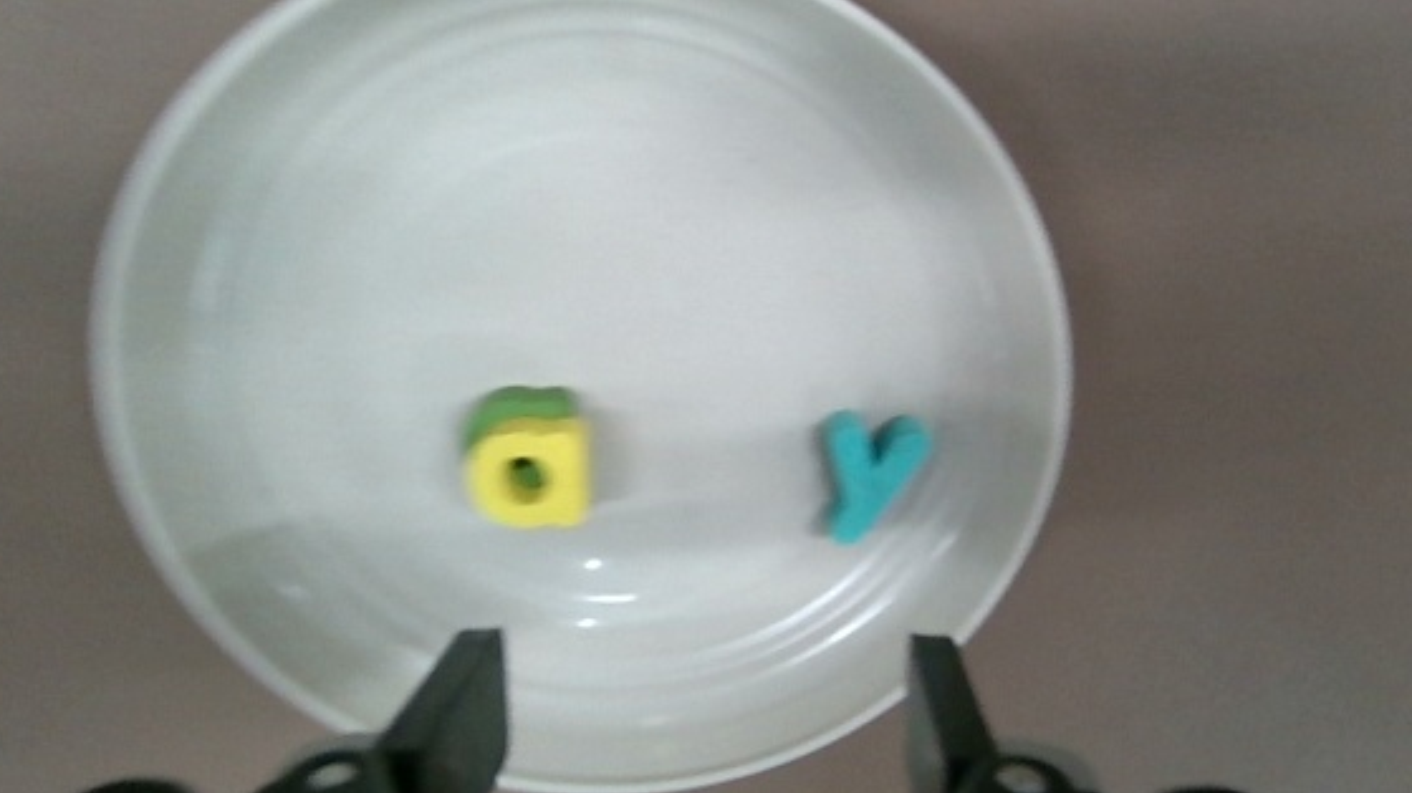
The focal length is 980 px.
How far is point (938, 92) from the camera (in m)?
0.19
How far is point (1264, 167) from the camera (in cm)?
22.3
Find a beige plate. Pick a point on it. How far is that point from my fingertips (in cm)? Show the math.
Where the fingertips would meet: at (712, 680), depth ≈ 16.4 cm
Beige plate: at (266, 167), depth ≈ 19.2 cm
Ahead = object depth − fingertip depth = 19.2 − 16.4 = 2.8 cm
Right of the fingertips ≈ -9.0 cm
Down from the fingertips ≈ -9.1 cm
Distance = √(ahead² + right² + down²) = √(2.8² + (-9.0)² + (-9.1)²) = 13.1 cm
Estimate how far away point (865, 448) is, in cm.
22.9
